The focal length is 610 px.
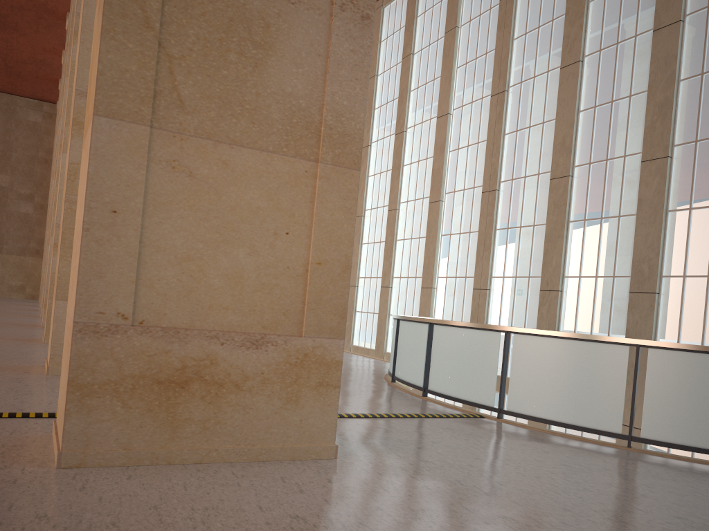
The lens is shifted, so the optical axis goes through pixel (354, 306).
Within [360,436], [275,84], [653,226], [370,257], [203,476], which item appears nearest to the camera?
[203,476]

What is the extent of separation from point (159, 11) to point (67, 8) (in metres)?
34.8

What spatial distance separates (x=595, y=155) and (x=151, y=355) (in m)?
15.5

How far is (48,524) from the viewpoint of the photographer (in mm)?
4631

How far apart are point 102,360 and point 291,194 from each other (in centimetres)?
274

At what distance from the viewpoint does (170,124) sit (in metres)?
6.45

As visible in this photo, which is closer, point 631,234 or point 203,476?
point 203,476

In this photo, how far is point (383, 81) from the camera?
1173 inches

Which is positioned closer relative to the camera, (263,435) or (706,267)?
(263,435)

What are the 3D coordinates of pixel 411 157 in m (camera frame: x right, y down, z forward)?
(2.50, -6.51, 26.86)

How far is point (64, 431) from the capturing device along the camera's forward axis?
6067 mm

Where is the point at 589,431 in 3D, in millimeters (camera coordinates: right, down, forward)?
(3924, 2109, 10228)

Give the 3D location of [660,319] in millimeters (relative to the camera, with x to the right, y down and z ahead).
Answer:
(7784, 343, 15601)

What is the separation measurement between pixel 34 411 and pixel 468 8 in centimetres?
2226

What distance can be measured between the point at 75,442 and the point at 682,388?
857cm

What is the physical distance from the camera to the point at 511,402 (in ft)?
37.3

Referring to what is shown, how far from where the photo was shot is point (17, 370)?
12168 mm

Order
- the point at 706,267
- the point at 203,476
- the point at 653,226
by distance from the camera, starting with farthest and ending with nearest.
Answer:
the point at 653,226 → the point at 706,267 → the point at 203,476

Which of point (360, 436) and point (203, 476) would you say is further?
point (360, 436)

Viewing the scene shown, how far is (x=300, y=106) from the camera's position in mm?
7109

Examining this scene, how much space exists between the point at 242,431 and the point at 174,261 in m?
2.04

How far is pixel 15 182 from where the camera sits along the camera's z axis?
5274 cm

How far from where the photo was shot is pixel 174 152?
21.3 ft
